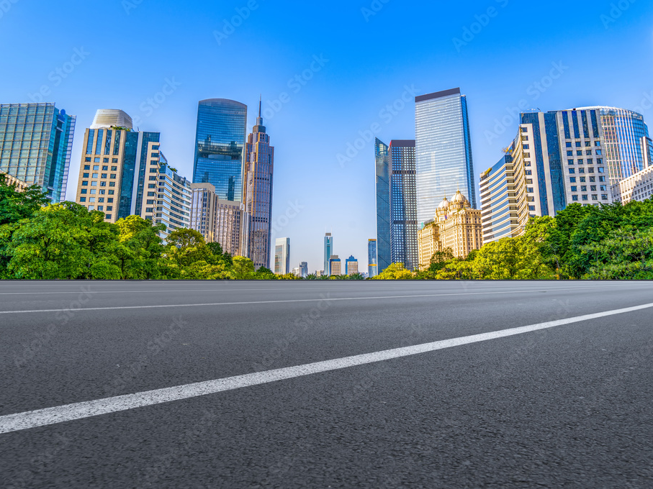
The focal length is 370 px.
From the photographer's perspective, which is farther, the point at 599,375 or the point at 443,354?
the point at 443,354

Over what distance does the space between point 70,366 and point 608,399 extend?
285cm

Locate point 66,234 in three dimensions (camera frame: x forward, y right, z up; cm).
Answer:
(1993, -1397, 55)

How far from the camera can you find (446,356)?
8.17 ft

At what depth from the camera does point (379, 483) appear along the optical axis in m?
0.95

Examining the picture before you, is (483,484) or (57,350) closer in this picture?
(483,484)

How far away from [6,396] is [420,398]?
1.86m

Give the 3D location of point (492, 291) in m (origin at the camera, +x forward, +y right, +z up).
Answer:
(10.72, 4.82, -1.38)

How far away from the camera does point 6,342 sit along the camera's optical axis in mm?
2879

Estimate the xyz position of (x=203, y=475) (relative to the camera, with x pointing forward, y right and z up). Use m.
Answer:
(0.99, -0.33, -0.62)

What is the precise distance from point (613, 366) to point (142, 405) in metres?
2.64

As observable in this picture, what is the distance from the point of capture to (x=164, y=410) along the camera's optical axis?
149cm

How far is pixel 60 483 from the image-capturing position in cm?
94

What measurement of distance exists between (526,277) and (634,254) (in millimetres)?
11580

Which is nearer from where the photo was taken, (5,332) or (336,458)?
(336,458)

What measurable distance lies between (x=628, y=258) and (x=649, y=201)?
639 inches

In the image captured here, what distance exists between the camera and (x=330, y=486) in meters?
0.94

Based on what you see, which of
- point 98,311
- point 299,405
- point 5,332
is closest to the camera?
point 299,405

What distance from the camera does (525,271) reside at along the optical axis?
4550cm

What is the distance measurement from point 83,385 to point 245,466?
4.11 ft

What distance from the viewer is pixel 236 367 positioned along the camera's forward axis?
2186 mm

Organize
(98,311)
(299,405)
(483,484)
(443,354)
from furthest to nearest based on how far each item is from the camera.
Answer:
(98,311)
(443,354)
(299,405)
(483,484)

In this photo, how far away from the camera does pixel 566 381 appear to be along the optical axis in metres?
1.96
